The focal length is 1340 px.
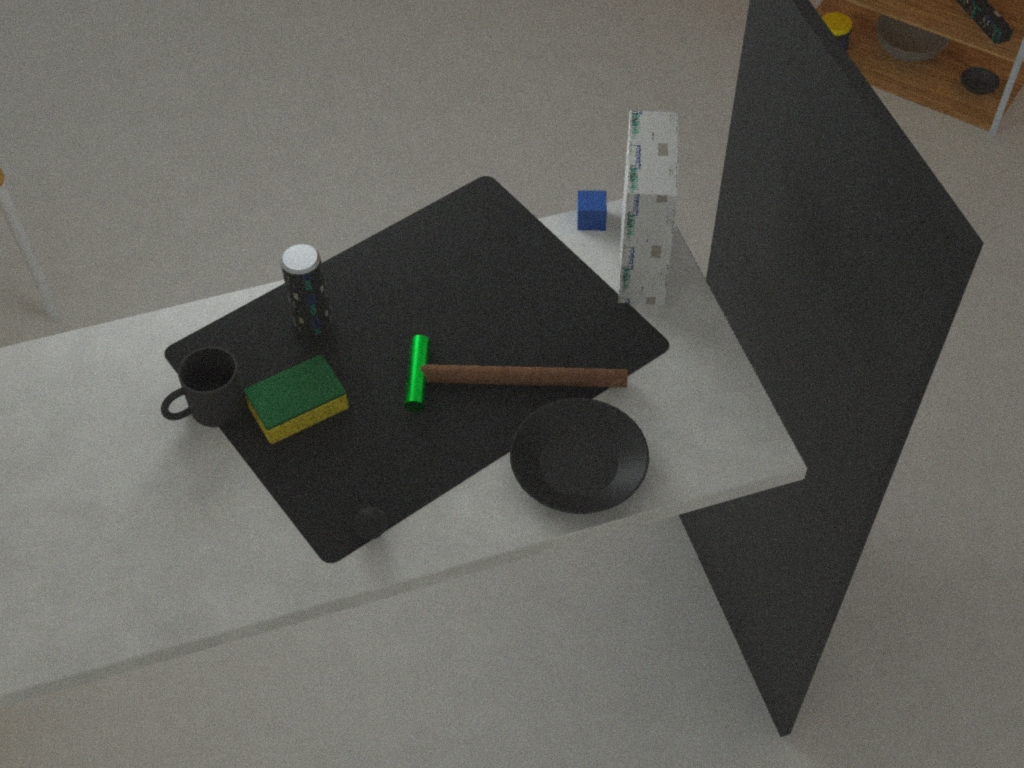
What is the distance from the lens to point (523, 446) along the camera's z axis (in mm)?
1714

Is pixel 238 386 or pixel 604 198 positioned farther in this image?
pixel 604 198

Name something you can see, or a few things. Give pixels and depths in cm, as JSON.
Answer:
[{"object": "block", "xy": [591, 211], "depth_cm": 192.8}, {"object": "box", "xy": [648, 206], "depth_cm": 172.0}]

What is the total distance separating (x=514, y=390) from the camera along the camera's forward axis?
1.787 m

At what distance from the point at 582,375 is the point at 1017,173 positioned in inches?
80.06

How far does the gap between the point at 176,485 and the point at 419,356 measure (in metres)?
0.356

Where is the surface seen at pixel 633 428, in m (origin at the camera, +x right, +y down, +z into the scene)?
(0.156, 0.057, 1.722)

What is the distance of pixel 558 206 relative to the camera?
3.302m

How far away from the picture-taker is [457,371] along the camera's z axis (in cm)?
177.6

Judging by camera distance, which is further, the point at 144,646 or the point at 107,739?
the point at 107,739

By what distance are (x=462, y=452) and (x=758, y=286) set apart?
1.877 ft

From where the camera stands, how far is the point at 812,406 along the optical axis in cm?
193.2

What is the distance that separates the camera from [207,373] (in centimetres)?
177.9

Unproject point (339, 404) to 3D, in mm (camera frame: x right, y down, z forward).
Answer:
(-226, 27, 1754)

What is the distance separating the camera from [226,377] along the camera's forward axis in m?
1.789

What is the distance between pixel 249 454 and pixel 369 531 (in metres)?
0.215

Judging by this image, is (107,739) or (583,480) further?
(107,739)

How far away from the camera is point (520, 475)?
168.2 cm
